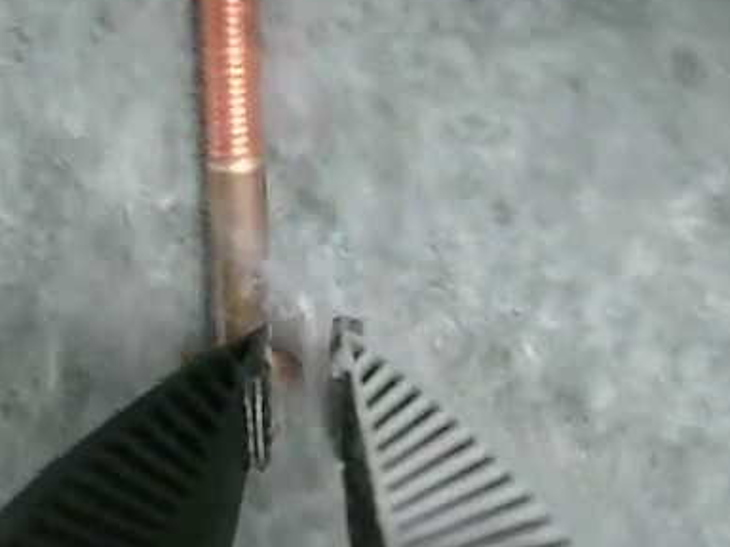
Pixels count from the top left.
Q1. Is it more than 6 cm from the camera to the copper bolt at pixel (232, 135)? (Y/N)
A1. Y

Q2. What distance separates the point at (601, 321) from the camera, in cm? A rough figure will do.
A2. 15 cm

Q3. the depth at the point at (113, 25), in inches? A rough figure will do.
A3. 5 in

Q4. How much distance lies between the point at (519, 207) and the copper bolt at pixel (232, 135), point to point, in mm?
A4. 49 mm

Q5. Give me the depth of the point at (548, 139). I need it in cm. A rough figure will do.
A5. 14 cm

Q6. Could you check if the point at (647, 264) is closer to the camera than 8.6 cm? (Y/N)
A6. N

